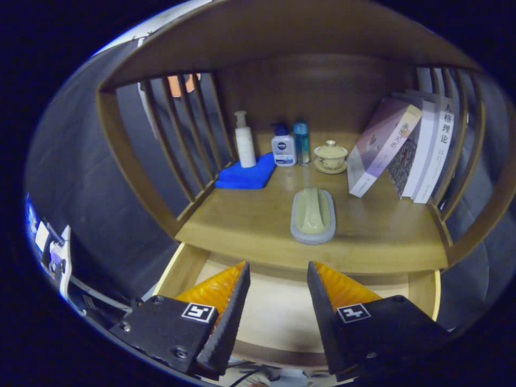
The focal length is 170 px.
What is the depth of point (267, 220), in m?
0.320
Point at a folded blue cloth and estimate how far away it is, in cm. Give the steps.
Location: (245, 174)
Edge pixels: (215, 184), (275, 167)
Apparent size = √((275 − 215)² + (184 − 167)²) = 62 px
Actual size ≈ 16.4 cm
Depth = focal length × actual size / apparent size = 170 × 16.4 / 62 = 45.0 cm
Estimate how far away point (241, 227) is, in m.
0.312
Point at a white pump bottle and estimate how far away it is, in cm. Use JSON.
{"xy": [244, 140], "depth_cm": 43.3}
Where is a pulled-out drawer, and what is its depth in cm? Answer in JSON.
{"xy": [278, 317], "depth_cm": 25.7}
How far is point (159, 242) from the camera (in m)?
0.956
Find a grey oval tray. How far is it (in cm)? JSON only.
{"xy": [313, 215], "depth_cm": 25.6}
